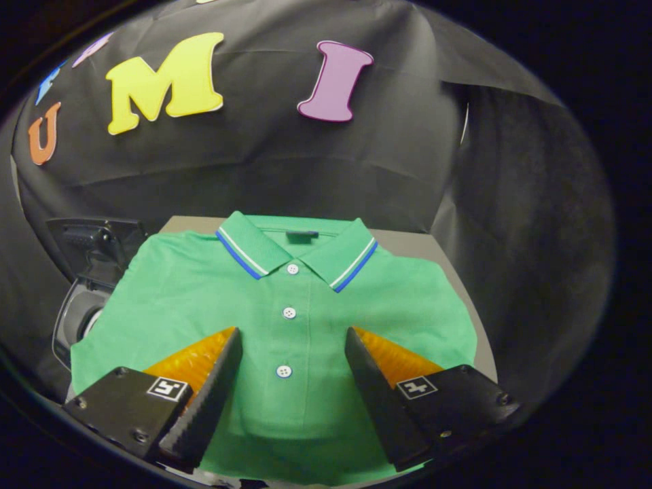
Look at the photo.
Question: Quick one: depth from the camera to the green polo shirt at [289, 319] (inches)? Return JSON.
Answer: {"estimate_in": 6.6}

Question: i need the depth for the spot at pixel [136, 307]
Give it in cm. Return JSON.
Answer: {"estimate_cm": 14.5}

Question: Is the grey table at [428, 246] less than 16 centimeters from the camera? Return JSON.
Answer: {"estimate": false}

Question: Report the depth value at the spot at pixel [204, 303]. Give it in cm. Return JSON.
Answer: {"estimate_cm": 16.7}

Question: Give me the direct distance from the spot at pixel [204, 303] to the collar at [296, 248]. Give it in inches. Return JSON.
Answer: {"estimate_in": 4.6}

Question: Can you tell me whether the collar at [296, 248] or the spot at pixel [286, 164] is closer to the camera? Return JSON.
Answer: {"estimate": "collar at [296, 248]"}

